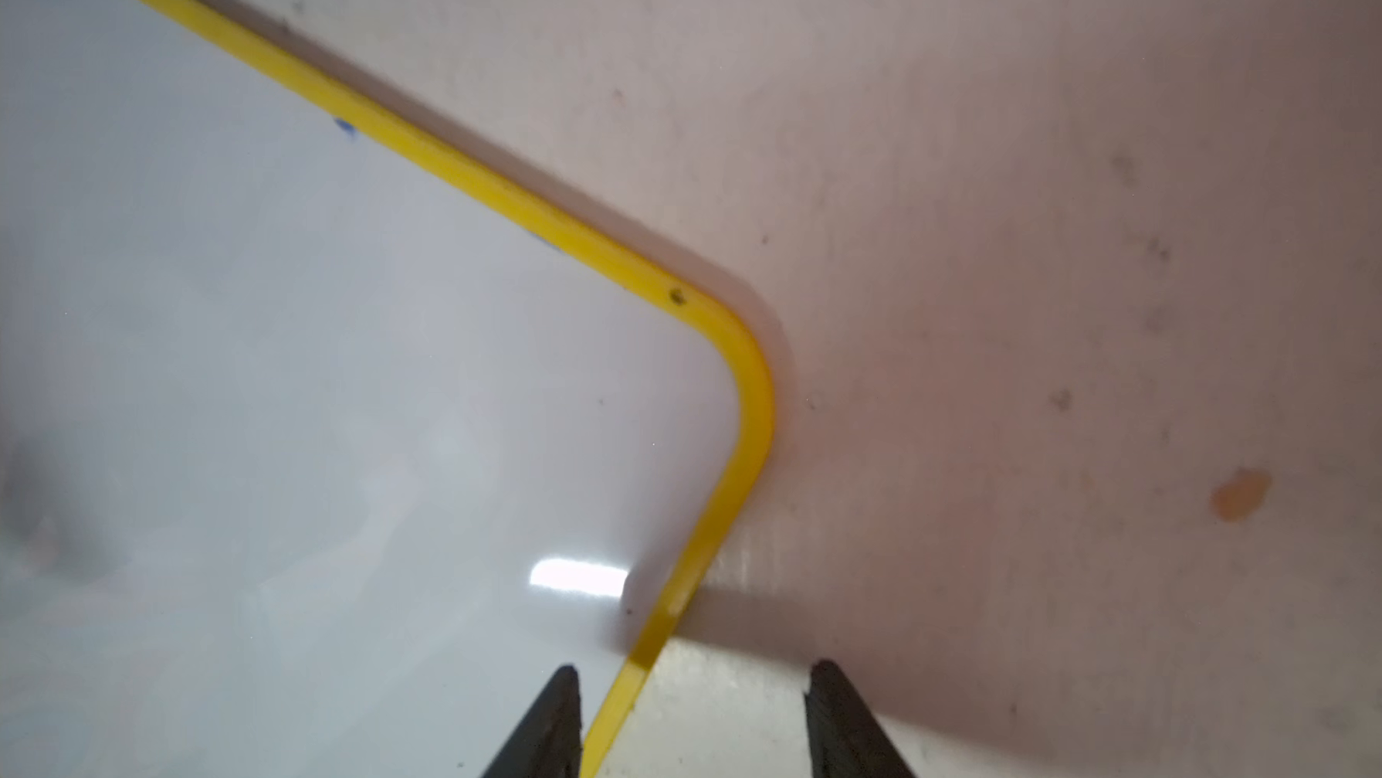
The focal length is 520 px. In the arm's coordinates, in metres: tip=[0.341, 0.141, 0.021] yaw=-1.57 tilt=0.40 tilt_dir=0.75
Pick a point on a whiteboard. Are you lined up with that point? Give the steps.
Whiteboard: pixel (367, 447)
Where the gripper would land: (727, 639)
Gap right in the image ≈ -0.085 m
Gap up in the image ≈ 0.035 m
Image right, in the arm's axes = (cos(yaw), sin(yaw)) = (cos(-1.57), sin(-1.57)) = (0.001, -1.000)
Image up, in the arm's axes = (-sin(yaw), cos(yaw)) = (1.000, 0.001)
Move = gap right * image right + gap up * image up = -0.085 * (0.001, -1.000) + 0.035 * (1.000, 0.001) = (0.035, 0.085) m
Target = tip + move = (0.341, 0.141) + (0.035, 0.085) = (0.376, 0.226) m
Length of the move = sqrt(0.035^2 + 0.085^2) = 0.092 m
Lined up (within 0.02 m)? 0.092 >= 0.02, so no
